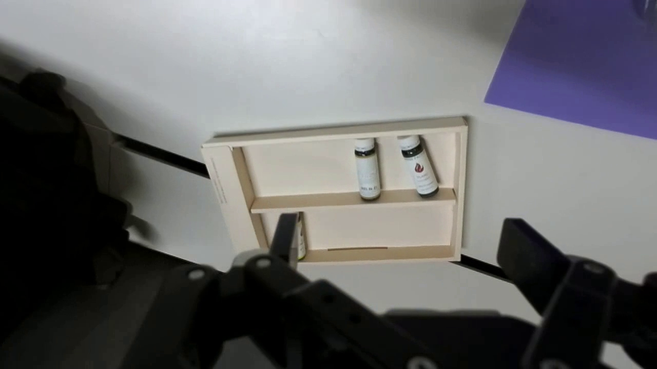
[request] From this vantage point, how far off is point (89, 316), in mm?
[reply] 481
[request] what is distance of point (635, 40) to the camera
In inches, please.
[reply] 13.4
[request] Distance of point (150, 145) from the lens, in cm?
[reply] 46.3
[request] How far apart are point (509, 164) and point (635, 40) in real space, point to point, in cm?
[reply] 15.4
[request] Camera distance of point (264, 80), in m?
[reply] 0.398
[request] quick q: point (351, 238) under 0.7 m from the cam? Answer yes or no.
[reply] yes
